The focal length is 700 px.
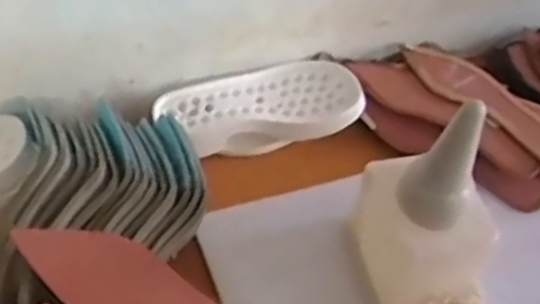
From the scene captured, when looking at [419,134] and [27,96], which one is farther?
[419,134]

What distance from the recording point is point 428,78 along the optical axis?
2.962 ft

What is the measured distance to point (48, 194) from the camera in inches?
27.03

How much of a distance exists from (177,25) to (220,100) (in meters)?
0.105

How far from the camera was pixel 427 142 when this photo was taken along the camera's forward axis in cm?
86.1

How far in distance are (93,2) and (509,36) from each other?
0.573m

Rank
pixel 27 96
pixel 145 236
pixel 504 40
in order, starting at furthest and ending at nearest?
pixel 504 40 > pixel 27 96 > pixel 145 236

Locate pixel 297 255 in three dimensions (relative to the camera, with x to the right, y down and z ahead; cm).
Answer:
(2.8, 10.6, 73.3)

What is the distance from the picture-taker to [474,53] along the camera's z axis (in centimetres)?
100.3

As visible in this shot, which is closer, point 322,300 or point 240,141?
point 322,300

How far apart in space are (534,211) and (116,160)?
47.5 cm

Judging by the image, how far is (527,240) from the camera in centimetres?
78.1

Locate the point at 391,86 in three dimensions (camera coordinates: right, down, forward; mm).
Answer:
(153, -83, 885)

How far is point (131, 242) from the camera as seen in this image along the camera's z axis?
0.668m

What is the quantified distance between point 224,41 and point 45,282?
0.335 m

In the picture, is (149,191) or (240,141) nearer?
(149,191)

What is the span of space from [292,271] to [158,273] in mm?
142

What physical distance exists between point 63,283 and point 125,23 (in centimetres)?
28.7

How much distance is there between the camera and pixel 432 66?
2.998 ft

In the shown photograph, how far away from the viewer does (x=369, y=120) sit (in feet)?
2.879

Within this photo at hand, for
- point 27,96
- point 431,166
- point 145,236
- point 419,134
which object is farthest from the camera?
point 419,134

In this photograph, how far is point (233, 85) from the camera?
2.752 ft

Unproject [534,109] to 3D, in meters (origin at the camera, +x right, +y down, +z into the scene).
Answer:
(0.326, -0.053, 0.867)
